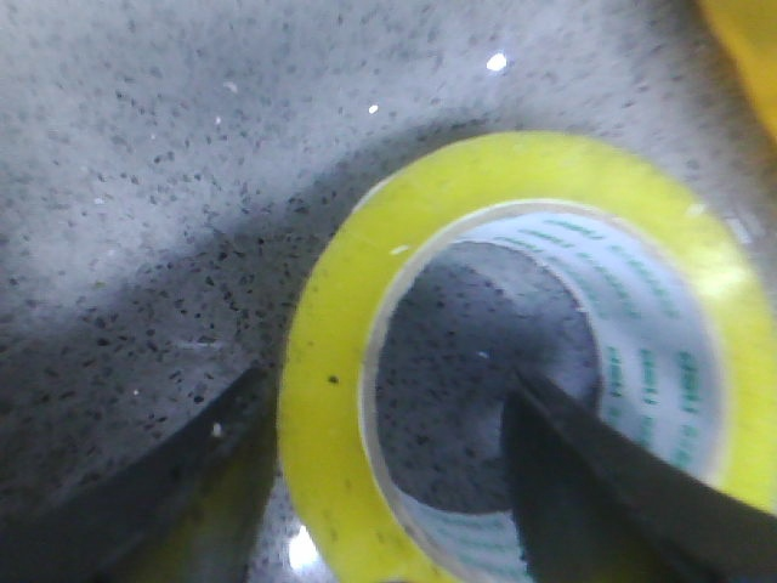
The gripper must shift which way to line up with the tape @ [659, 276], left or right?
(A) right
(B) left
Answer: A
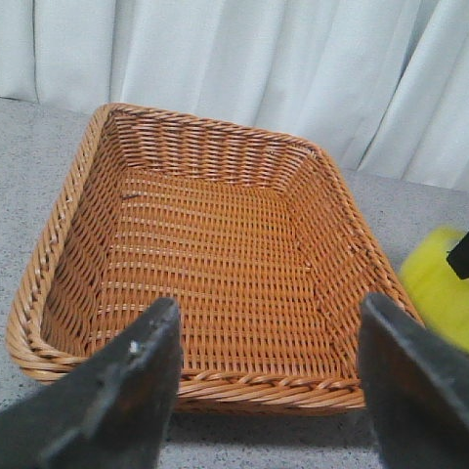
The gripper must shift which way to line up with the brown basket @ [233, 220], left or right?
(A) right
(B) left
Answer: B
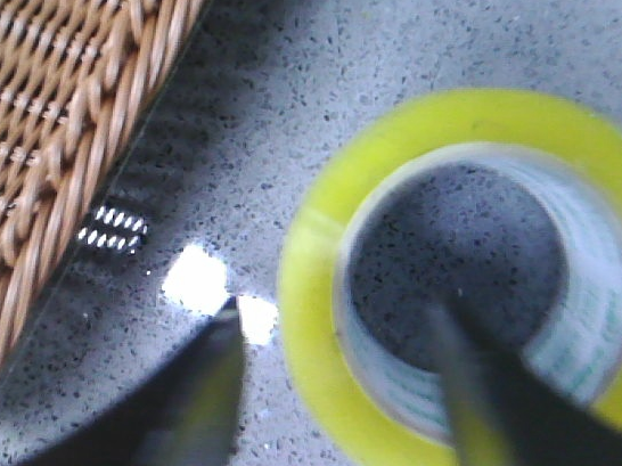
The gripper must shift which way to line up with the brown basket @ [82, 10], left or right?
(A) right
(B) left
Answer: B
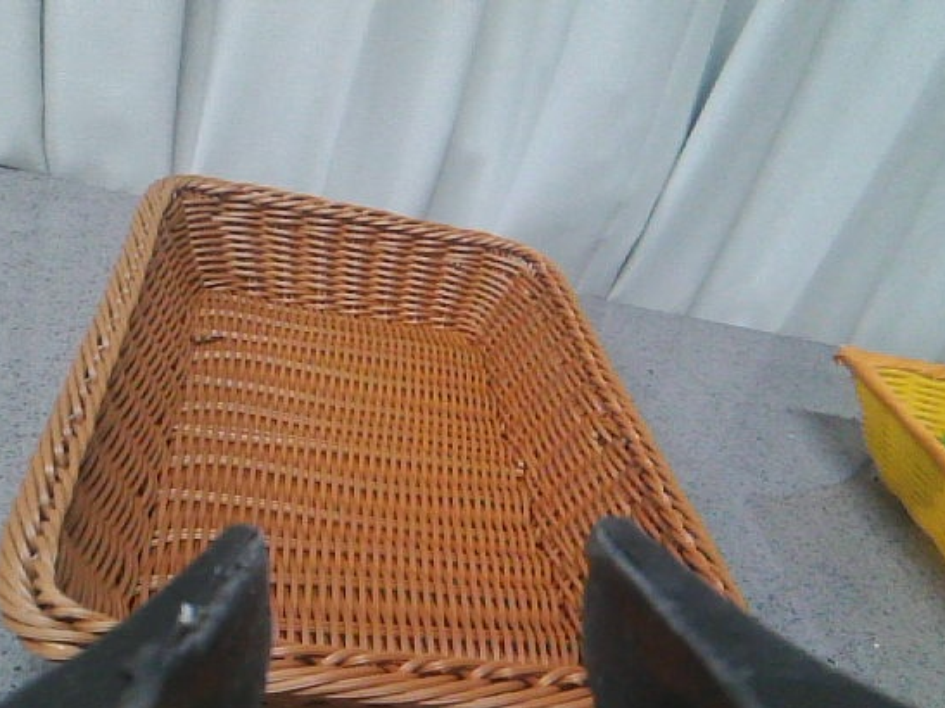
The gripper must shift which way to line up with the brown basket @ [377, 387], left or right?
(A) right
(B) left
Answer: B
